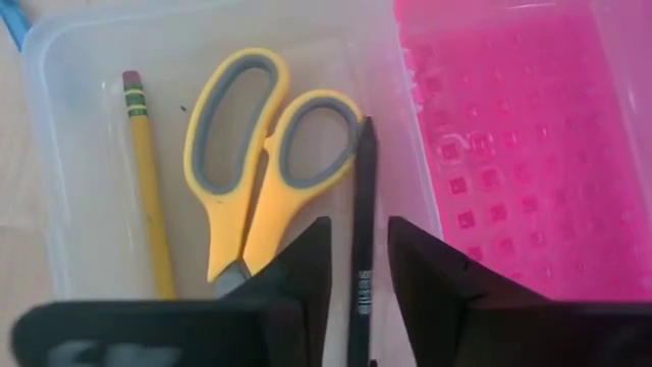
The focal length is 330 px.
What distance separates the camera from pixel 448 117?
0.163 metres

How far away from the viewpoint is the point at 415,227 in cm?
9.8

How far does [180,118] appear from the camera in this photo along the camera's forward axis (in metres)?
0.148

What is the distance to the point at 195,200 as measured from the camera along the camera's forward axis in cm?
14.7

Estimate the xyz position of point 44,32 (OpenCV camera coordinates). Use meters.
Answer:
(-0.124, -0.067, 0.146)

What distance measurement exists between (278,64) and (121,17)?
7.7 cm

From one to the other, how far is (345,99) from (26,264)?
0.152 m

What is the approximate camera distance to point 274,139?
0.466 feet

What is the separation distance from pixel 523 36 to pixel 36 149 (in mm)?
238

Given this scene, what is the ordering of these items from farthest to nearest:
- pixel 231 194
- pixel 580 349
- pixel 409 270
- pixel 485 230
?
pixel 485 230 → pixel 231 194 → pixel 409 270 → pixel 580 349

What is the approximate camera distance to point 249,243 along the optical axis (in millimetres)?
137

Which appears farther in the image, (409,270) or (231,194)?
(231,194)

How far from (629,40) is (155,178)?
0.238 metres

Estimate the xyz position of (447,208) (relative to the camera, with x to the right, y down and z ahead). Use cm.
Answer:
(5.9, 1.2, 15.9)

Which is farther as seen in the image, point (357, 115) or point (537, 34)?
point (537, 34)

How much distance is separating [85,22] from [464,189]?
0.631 ft

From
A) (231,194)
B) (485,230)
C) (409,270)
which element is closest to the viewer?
(409,270)

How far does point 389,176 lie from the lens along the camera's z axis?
0.501ft

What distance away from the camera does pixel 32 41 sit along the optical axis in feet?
0.472

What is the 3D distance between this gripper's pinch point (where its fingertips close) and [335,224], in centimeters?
4.1

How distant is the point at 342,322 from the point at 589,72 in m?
0.180

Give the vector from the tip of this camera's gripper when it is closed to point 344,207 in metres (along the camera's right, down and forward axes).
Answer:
(-0.001, -0.007, 0.042)

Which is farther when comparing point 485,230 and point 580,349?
point 485,230

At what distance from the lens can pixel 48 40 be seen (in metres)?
0.146

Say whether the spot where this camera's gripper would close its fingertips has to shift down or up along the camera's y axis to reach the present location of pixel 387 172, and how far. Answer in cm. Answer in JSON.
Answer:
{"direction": "up", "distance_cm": 2.3}

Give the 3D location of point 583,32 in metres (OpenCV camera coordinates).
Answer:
(0.137, -0.079, 0.173)

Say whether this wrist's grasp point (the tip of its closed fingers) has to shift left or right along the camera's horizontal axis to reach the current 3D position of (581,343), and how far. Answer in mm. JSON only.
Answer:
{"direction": "right", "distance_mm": 18}
